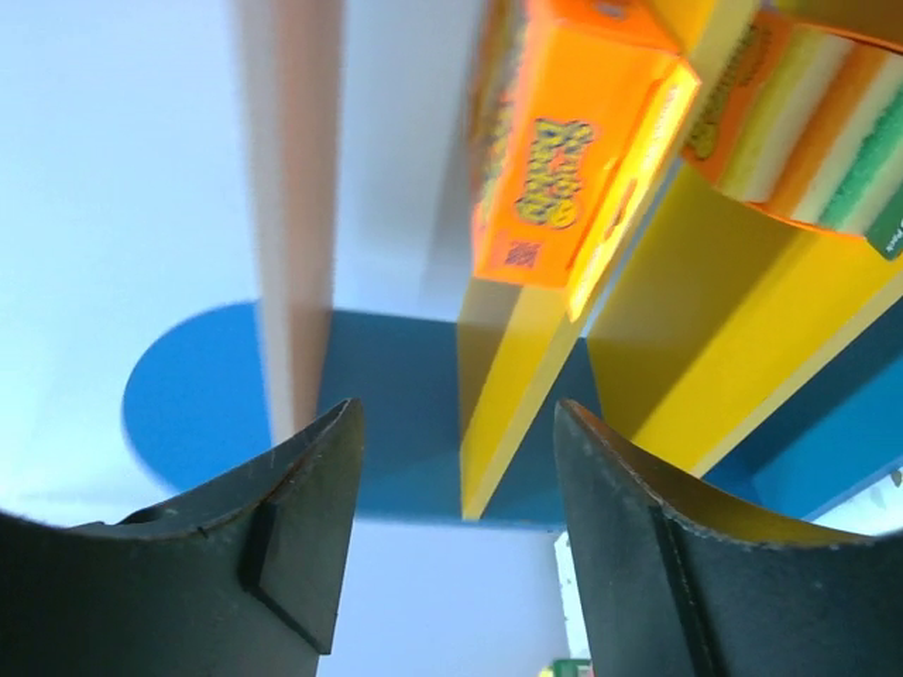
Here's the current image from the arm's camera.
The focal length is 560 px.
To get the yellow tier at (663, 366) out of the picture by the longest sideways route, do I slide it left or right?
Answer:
left
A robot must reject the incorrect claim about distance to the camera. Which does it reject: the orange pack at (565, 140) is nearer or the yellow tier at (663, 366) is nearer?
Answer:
the yellow tier is nearer
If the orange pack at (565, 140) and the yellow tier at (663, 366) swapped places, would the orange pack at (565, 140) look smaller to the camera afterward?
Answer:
yes
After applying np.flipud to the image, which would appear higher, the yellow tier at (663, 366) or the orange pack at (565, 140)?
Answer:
the yellow tier
